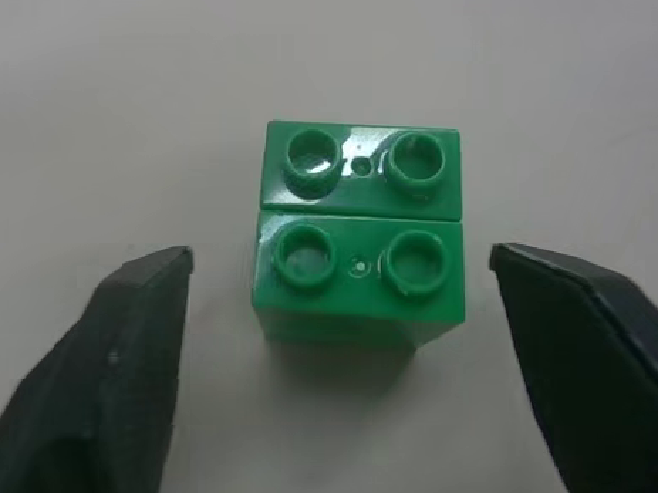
(1) Where along the depth axis is the spot at column 377, row 323, counting from the camera?
(1) 42 mm
(2) 91 mm
Solution: 2
(2) Please tell me the depth of the spot at column 118, row 242 as seen from the camera.
(1) 112 mm
(2) 54 mm
Solution: 1
(3) Range to the spot at column 414, row 462?
(1) 152 mm
(2) 45 mm
(3) 101 mm
(4) 67 mm
Solution: 3
